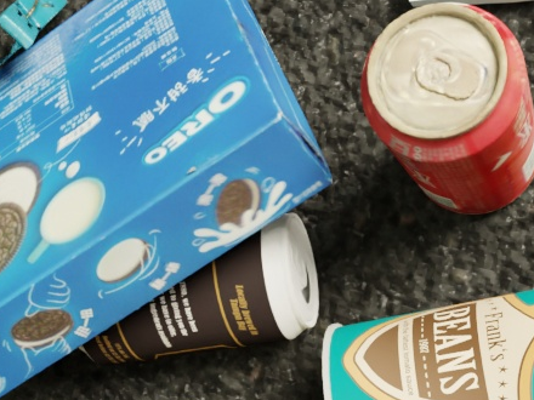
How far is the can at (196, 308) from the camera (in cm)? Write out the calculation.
Edges: (89, 358), (304, 222)
True span ≈ 13.8 cm
Span in the image = √((304 - 89)² + (358 - 222)²) = 254 px
Focal length ≈ 1110 px
Depth = focal length · true span / span in the image = 1110 · 13.8 / 254 = 60.3 cm
